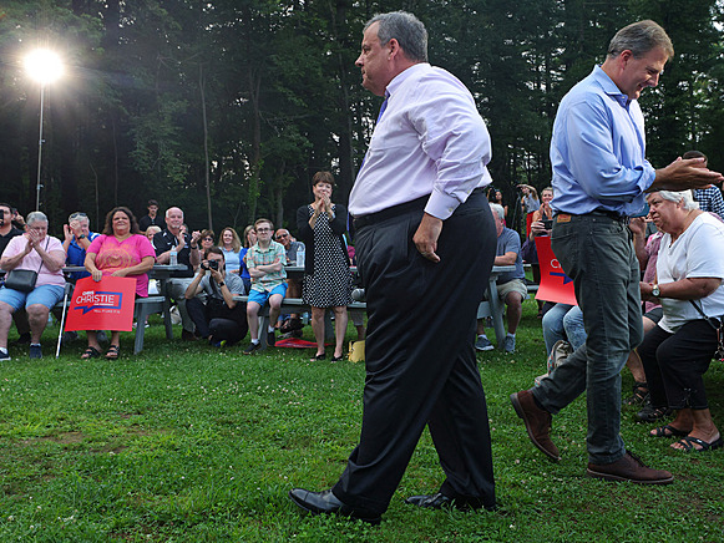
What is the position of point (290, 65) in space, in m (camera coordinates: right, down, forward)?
(-2.78, -8.07, 26.19)

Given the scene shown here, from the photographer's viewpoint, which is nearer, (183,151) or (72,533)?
(72,533)

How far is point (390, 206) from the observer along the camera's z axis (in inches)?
95.0

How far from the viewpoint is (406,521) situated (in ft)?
8.16

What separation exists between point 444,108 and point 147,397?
3600 mm

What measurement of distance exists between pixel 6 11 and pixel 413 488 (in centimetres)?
1923

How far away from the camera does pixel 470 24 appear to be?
108 ft

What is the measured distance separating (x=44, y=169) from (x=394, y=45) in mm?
22906

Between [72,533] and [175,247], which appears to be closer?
[72,533]

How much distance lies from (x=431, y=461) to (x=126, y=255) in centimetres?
551

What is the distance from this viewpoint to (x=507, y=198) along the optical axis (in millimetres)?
33632

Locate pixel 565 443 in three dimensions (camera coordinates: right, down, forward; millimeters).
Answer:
(1088, 924, 3569)

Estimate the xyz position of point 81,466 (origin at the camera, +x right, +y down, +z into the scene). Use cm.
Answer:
(-134, 94, 322)

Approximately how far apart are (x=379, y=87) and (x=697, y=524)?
205 cm

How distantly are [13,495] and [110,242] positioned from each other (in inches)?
208

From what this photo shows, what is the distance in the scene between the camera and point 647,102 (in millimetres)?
29054

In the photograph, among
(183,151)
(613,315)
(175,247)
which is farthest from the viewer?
(183,151)

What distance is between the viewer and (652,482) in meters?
2.92

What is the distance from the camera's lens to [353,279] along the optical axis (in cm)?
781

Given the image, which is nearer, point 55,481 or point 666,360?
point 55,481

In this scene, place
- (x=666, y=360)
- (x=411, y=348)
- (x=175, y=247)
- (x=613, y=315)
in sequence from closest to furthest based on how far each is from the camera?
(x=411, y=348) < (x=613, y=315) < (x=666, y=360) < (x=175, y=247)

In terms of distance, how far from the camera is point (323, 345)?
729cm

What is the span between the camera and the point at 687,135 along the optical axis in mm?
30244
